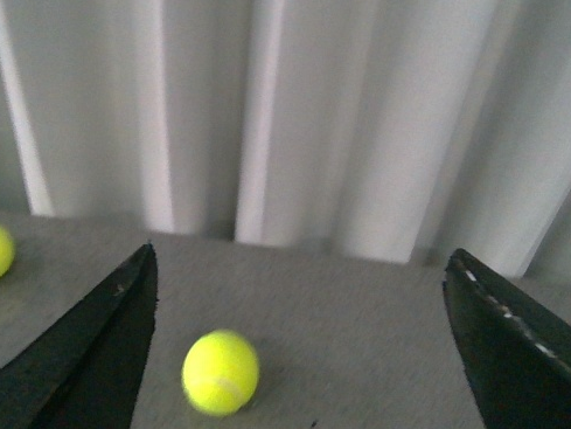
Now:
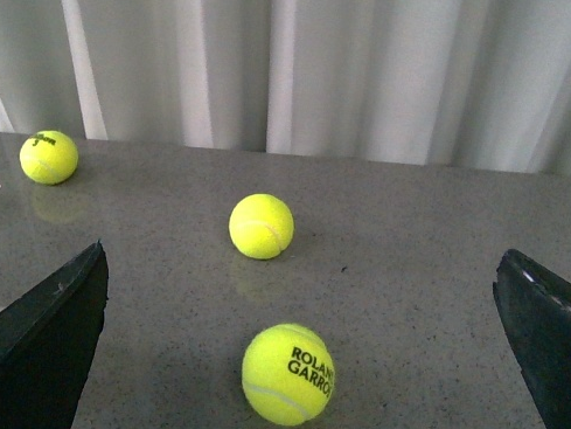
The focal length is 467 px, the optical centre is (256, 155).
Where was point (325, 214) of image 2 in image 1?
[295, 337]
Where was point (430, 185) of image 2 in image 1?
[412, 294]
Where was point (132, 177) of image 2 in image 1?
[77, 275]
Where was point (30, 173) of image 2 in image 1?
out of view
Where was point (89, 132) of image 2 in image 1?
[32, 207]
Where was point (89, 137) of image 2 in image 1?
[33, 212]
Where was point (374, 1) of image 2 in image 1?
[362, 93]
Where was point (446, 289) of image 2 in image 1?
out of view
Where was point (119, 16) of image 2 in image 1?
[69, 89]
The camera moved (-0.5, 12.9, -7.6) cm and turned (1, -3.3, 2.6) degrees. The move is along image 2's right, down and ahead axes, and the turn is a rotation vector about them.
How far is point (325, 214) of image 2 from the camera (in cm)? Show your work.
In image 1: (295, 337)
Lens distortion: small
With the camera's turn undone = (295, 337) rotated by (-1, 3.3, -2.6) degrees = (331, 345)
Parallax in y = 345 - 214 = 131 px
Pixels from centre = 345 - 155 = 190 px
Depth = (focal length · move down - pixels from centre · move ahead) / parallax = (467 · 12.9 - 190 · (-7.6)) / 131 = (6024.3 - (-1444)) / 131 = 7468.3 / 131 = 57.0 cm
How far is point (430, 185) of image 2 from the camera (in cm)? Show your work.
In image 1: (412, 294)
Lens distortion: small
With the camera's turn undone = (412, 294) rotated by (-1, 3.3, -2.6) degrees = (450, 298)
Parallax in y = 298 - 185 = 113 px
Pixels from centre = 298 - 155 = 143 px
Depth = (focal length · move down - pixels from centre · move ahead) / parallax = (467 · 12.9 - 143 · (-7.6)) / 113 = (6024.3 - (-1086.8)) / 113 = 7111.1 / 113 = 62.9 cm
